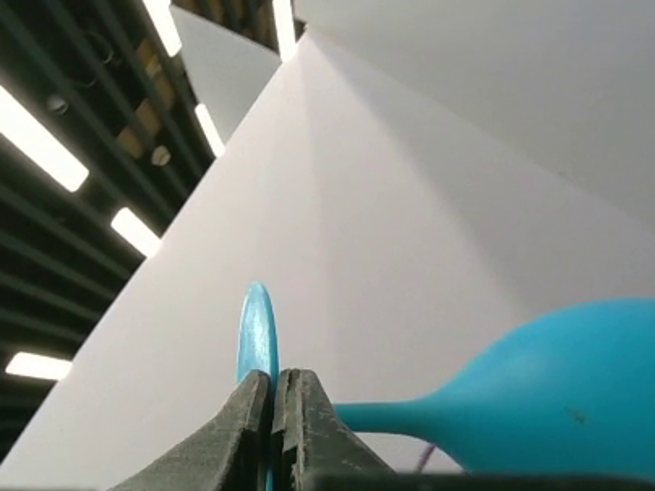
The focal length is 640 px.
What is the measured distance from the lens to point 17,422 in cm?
322.9

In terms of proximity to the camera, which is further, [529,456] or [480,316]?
[480,316]

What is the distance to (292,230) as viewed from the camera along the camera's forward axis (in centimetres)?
91.0

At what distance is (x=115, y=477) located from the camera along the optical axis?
2.742ft

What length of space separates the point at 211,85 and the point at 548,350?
121.0 centimetres

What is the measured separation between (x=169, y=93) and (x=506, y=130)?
8.105ft

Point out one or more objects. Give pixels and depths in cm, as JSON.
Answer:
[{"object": "bowl", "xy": [642, 399], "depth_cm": 16.6}]

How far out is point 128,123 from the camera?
9.578ft

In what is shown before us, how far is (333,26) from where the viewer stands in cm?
94.1

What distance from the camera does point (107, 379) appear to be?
86.6cm

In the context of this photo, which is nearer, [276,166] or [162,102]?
[276,166]

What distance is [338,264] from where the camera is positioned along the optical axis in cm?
89.7

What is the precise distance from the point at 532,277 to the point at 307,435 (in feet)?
2.749

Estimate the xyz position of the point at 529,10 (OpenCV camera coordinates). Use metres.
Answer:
(0.214, -0.248, 0.705)

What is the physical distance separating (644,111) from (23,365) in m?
3.072

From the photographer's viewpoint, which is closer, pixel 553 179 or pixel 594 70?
pixel 594 70

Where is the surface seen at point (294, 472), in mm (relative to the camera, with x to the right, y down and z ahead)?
(-4, 30, 83)

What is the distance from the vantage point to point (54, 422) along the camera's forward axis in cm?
85.4
